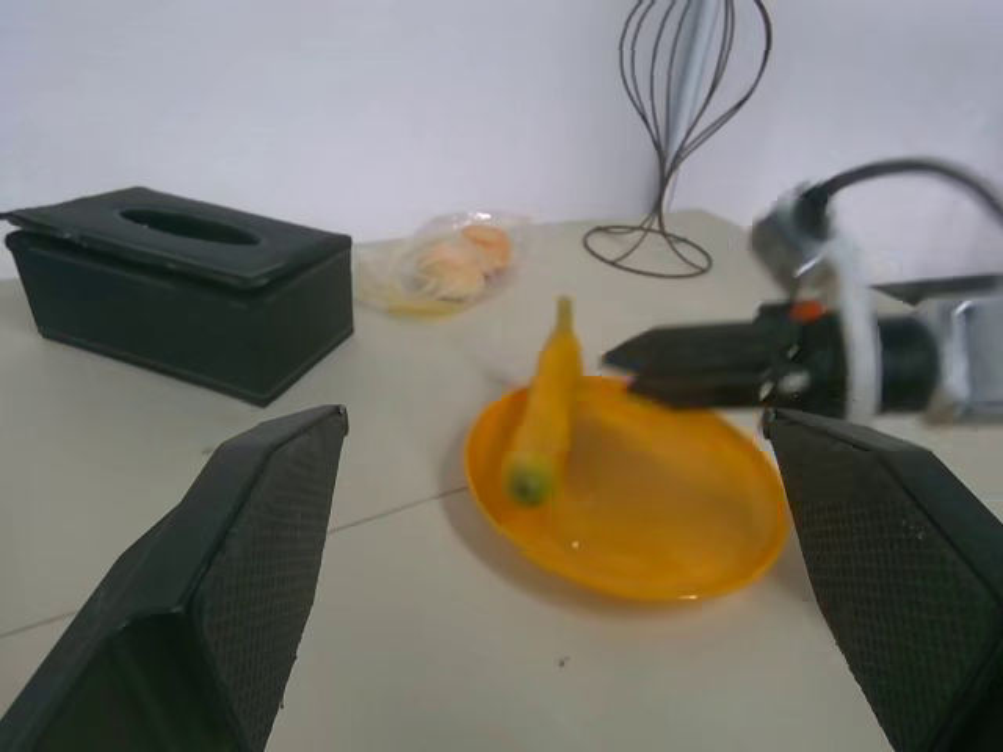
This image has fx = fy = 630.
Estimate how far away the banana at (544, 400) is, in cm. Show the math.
Physical span ~ 3.0 cm
Endpoints: (528, 396), (573, 409)
Apparent span = sqrt((573 - 528)**2 + (409 - 396)**2) = 47 px
Depth = focal length * physical span / apparent span = 630 * 3.0 / 47 = 40.2 cm
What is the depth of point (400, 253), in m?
0.63
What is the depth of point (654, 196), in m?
0.91
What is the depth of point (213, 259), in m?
0.41
